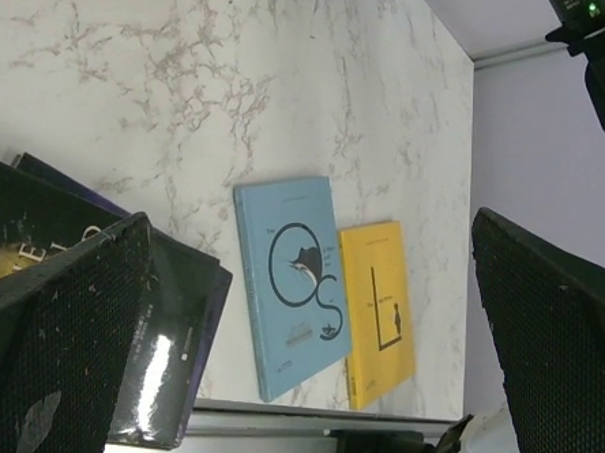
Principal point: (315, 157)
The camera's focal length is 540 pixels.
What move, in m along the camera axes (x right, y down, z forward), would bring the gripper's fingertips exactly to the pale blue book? -0.018, 0.138, 0.427
